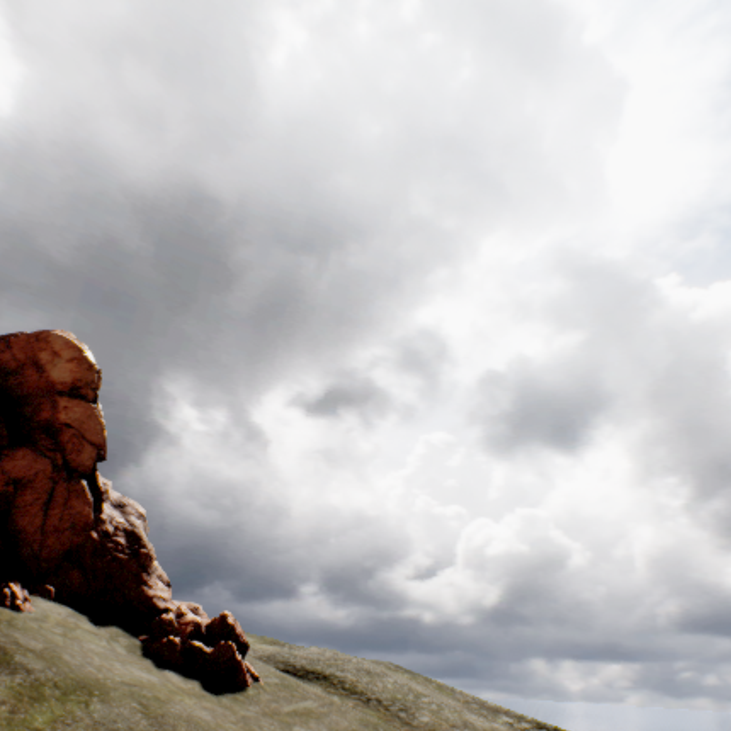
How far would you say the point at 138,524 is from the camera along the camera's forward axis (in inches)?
729

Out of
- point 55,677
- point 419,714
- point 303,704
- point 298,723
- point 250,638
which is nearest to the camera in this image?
point 55,677

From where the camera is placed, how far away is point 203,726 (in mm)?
9697

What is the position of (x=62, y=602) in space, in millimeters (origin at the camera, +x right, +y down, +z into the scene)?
(-8607, 6792, 14050)

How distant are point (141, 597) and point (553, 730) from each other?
48207mm

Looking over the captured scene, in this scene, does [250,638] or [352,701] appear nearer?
[352,701]

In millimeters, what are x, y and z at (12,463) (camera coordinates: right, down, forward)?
(-9786, 2801, 14051)

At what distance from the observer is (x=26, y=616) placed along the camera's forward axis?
11.6 meters

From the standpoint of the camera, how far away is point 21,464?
1409cm

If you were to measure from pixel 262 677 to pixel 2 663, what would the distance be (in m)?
7.91

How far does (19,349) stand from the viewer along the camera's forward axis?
16.5m

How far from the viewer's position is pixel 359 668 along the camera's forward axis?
3710cm

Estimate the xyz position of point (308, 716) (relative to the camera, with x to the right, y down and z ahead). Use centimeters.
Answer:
(-151, 920, 1308)

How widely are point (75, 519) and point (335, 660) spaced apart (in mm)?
29372

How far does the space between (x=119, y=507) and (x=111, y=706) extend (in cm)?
1081

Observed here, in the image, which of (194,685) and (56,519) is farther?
(56,519)

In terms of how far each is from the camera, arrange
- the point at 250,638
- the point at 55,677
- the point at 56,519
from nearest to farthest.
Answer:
the point at 55,677 → the point at 56,519 → the point at 250,638

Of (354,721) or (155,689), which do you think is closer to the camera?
(155,689)

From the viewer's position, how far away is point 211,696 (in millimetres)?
12219

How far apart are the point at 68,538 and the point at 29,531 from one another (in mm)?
1423

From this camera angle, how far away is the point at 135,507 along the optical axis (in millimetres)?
19333

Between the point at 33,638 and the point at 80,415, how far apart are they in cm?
713

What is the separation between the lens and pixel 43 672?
908 cm
